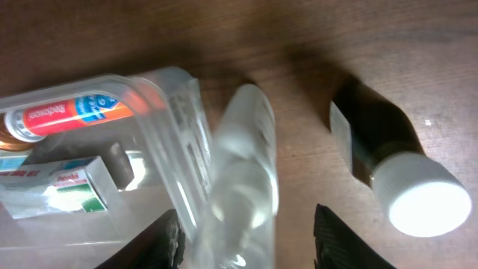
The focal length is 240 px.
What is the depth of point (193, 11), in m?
0.178
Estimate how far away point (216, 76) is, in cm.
19.6
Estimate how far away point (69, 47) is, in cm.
20.3
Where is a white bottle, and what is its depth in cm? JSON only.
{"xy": [233, 243], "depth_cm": 8.6}
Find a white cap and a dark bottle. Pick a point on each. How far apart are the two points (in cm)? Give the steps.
White cap: at (423, 198), depth: about 9.1 cm
Dark bottle: at (411, 181), depth: about 9.3 cm
Difference across the image: about 0.7 cm
Depth difference = 9.3 - 9.1 = 0.2 cm
Total distance = sqrt(difference across the image^2 + depth difference^2) = sqrt(0.7^2 + 0.2^2) = 0.7 cm
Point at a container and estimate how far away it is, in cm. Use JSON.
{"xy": [168, 158], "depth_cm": 12.2}
